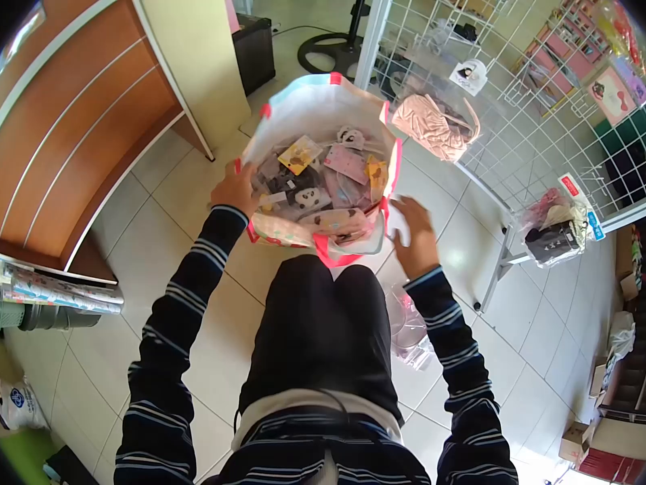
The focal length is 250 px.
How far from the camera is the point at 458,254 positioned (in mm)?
788

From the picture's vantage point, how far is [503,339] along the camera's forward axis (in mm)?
714

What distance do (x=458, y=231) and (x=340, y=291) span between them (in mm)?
554

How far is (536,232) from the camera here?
1.379ft

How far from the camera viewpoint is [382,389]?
1.313 ft

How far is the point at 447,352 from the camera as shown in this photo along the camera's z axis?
32.9 centimetres

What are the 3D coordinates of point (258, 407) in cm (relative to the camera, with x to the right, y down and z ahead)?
(-11.5, 28.6, 35.3)

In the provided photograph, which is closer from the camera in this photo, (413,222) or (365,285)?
(413,222)

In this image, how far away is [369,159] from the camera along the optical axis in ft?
2.163

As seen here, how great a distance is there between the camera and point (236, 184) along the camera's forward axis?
0.363 metres

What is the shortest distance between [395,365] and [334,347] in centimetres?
35.8

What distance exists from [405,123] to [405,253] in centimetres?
35.0

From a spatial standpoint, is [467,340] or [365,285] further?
[365,285]

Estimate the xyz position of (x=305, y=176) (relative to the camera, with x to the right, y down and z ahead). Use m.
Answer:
(-0.044, -0.170, 0.625)

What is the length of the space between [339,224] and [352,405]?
40.7cm

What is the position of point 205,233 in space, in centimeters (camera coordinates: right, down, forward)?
(-17.3, -1.5, 33.9)

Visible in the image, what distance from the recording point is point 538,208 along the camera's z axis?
1.441 ft

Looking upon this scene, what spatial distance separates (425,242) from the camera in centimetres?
32.3

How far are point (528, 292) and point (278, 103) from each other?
1.129 meters

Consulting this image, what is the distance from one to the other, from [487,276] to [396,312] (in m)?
0.412
